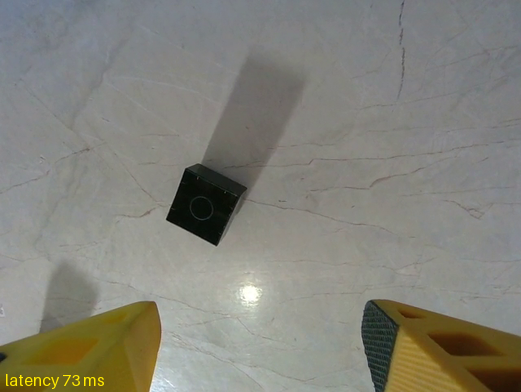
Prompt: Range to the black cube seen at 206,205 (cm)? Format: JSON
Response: {"result_cm": 16.8}

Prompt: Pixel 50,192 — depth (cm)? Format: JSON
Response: {"result_cm": 21.1}

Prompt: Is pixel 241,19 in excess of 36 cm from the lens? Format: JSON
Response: {"result": false}

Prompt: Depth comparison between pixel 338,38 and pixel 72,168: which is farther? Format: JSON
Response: {"result": "pixel 72,168"}

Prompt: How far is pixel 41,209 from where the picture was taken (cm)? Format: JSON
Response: {"result_cm": 21.6}

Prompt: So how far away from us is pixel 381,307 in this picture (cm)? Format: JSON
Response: {"result_cm": 8.2}

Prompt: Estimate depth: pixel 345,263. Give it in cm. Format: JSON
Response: {"result_cm": 18.6}

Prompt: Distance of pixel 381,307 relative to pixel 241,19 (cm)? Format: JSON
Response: {"result_cm": 15.0}

